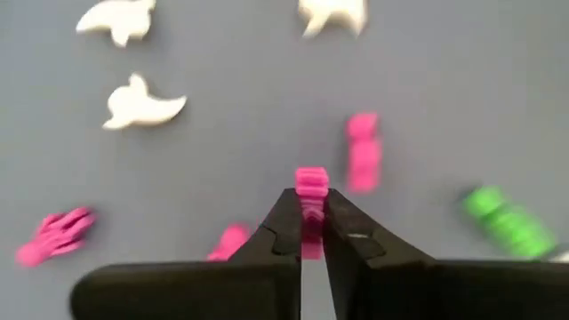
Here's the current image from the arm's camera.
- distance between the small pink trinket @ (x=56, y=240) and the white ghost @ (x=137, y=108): 71mm.
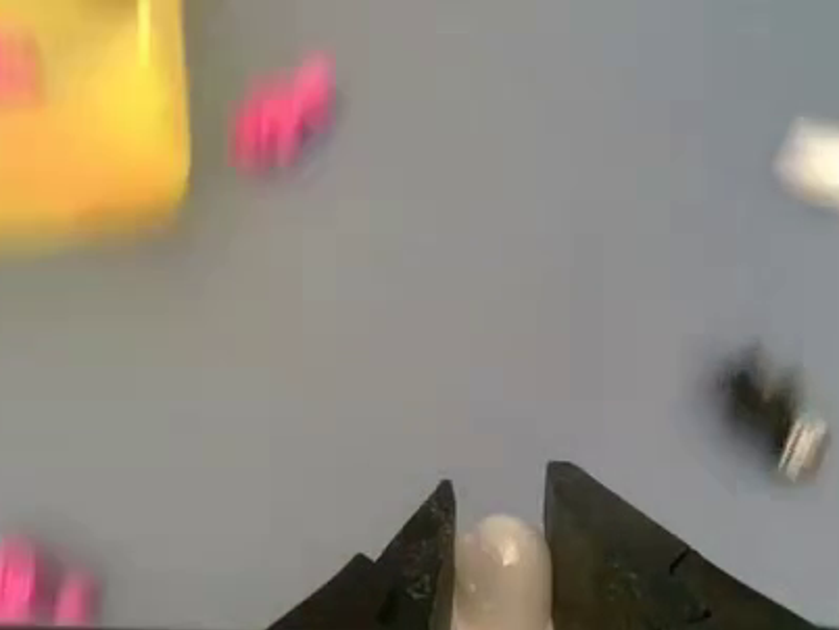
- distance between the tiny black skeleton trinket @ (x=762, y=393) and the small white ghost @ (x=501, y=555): 125mm.
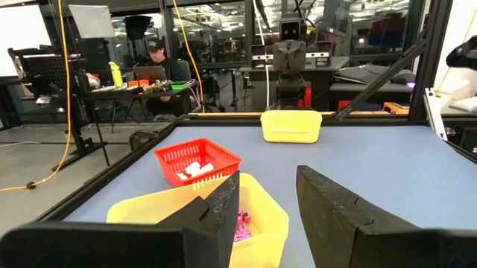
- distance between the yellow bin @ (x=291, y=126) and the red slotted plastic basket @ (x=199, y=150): 262mm.
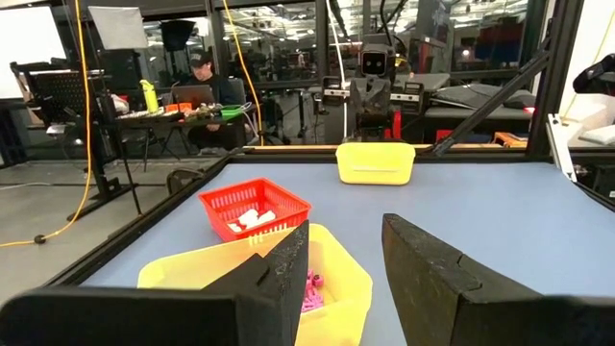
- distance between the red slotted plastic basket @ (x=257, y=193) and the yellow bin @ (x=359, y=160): 259mm.
